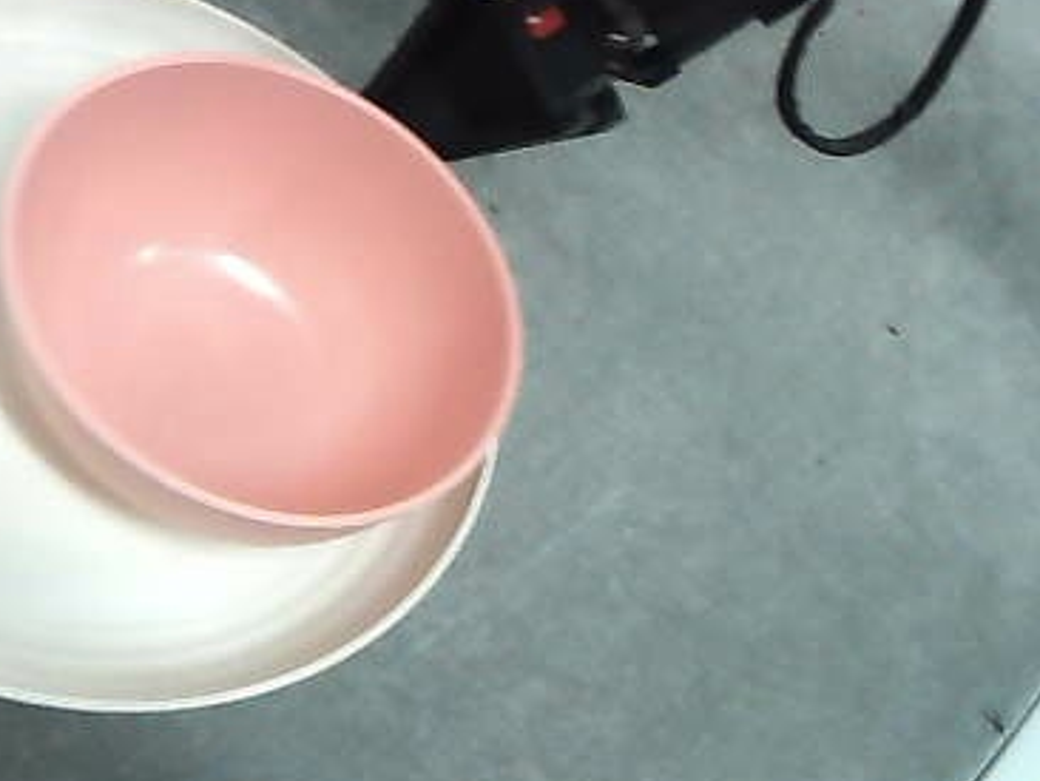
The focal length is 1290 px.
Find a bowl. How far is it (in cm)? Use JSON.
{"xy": [260, 296], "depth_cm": 35.6}
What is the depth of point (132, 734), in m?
0.339
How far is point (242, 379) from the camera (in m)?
0.349
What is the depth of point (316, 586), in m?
0.321
